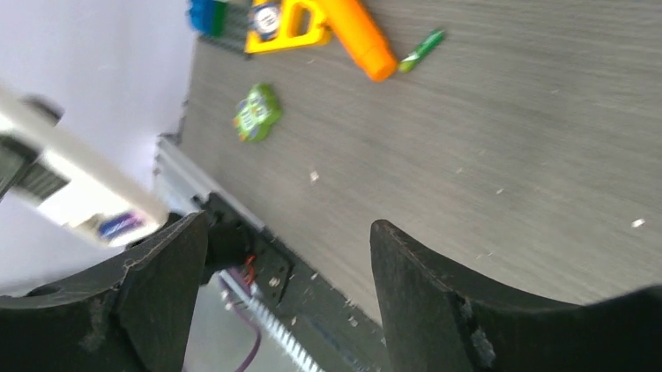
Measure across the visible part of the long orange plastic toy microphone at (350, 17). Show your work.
Actual span ≈ 3.3 cm
Opposite edges: (333, 29), (364, 8)
Span in the image = sqrt((364 - 333)^2 + (29 - 8)^2) = 37 px
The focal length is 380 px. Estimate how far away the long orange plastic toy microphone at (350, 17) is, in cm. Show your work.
Distance from the camera = focal length * actual span / span in the image = 380 * 3.3 / 37 = 33.9 cm
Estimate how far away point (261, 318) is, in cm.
52.2
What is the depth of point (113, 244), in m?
0.217
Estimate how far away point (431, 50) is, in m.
0.318
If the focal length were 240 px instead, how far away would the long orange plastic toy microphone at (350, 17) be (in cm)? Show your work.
Distance from the camera = focal length * actual span / span in the image = 240 * 3.3 / 37 = 21.4 cm
